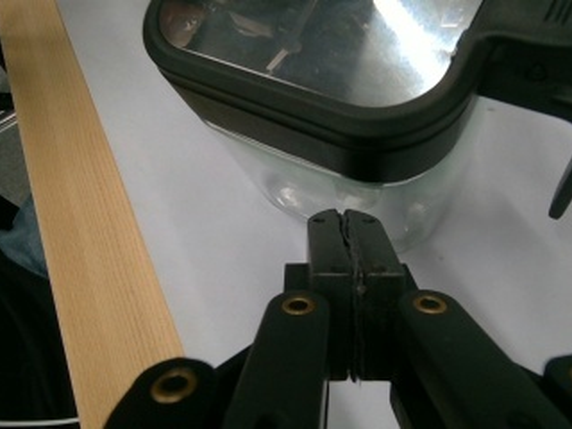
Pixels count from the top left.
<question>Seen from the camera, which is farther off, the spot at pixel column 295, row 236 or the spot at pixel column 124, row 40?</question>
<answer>The spot at pixel column 124, row 40 is more distant.</answer>
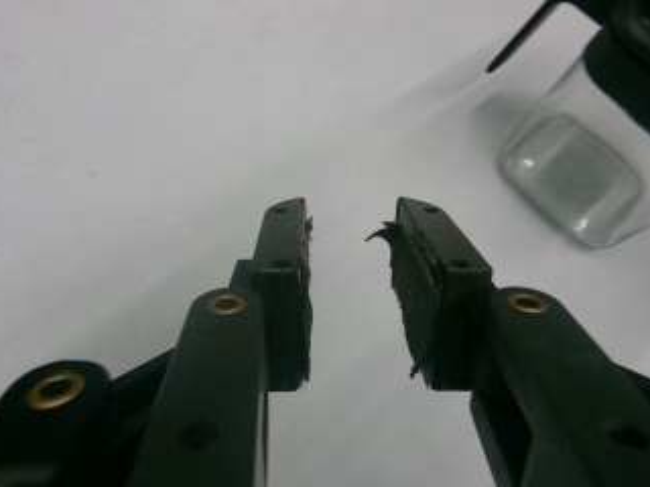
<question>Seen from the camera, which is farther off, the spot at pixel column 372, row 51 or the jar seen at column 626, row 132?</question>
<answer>The spot at pixel column 372, row 51 is more distant.</answer>
